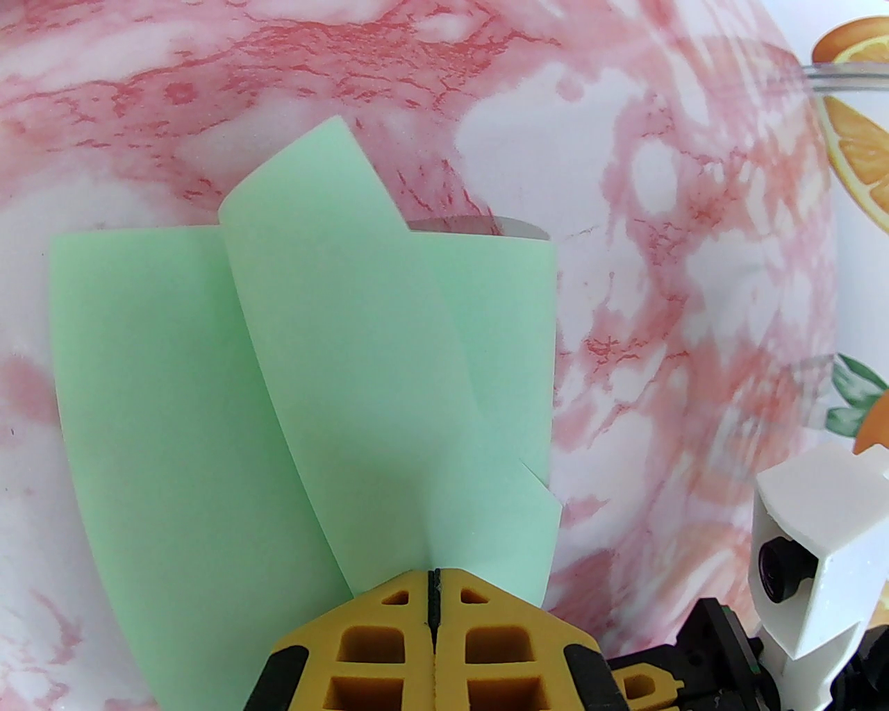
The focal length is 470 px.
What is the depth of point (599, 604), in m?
0.137
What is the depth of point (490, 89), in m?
0.086
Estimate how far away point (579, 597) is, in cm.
12.8
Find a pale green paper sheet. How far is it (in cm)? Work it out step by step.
Pixel: (405, 472)
Edge pixels: (287, 440), (462, 347)
Size in pixels = √((462 − 287)² + (440 − 347)²) = 198 px
Actual size ≈ 3.5 cm
Depth = focal length × actual size ÷ size in pixels = 470 × 3.5 ÷ 198 = 8.3 cm
